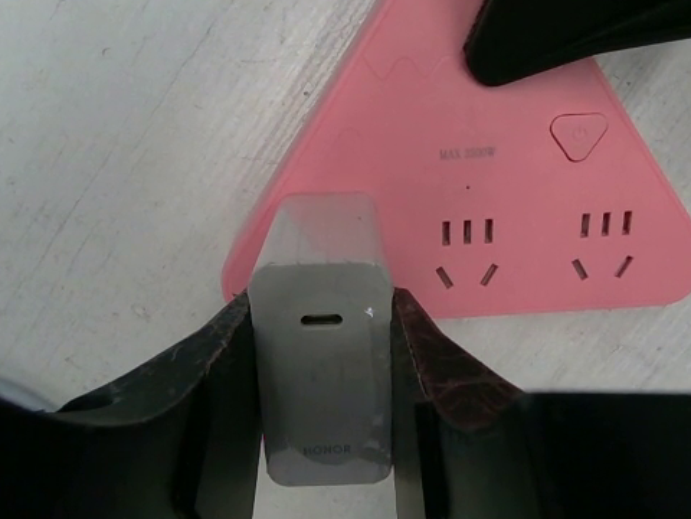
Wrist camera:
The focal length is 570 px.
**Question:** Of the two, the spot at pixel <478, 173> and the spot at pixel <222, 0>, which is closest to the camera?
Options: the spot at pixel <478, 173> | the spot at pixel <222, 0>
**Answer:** the spot at pixel <478, 173>

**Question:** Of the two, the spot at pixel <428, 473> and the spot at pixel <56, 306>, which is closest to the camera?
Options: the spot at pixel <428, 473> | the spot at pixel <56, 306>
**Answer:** the spot at pixel <428, 473>

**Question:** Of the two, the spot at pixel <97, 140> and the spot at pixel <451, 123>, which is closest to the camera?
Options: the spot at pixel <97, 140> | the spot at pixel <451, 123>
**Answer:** the spot at pixel <451, 123>

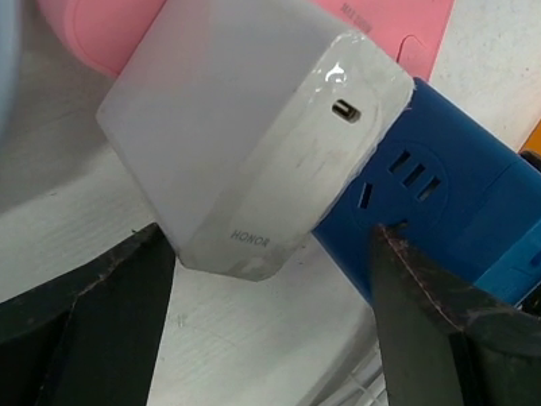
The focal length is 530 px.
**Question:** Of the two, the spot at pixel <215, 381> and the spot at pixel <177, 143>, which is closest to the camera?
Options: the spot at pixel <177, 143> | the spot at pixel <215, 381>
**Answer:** the spot at pixel <177, 143>

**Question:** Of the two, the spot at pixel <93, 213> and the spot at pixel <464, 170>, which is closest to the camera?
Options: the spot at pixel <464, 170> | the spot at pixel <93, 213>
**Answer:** the spot at pixel <464, 170>

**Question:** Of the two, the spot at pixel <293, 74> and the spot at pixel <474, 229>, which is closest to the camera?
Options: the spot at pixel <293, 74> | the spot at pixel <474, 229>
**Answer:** the spot at pixel <293, 74>

